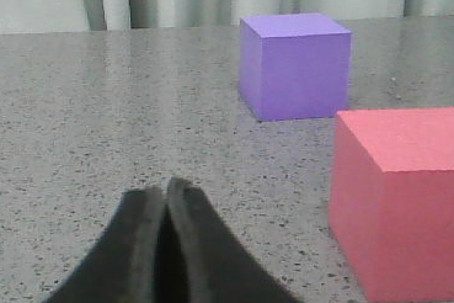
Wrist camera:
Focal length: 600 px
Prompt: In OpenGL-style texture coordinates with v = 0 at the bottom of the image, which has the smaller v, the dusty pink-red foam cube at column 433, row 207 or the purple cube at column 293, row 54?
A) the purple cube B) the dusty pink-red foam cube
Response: B

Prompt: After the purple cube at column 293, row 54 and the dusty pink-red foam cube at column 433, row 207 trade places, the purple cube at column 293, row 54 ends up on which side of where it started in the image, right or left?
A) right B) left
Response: A

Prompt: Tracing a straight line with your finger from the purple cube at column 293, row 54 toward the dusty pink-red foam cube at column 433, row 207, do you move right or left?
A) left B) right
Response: B

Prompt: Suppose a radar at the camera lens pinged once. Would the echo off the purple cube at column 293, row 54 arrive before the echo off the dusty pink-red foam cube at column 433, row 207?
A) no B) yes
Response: A

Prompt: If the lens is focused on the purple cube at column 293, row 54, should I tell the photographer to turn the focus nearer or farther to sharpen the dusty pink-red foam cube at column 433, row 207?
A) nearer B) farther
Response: A

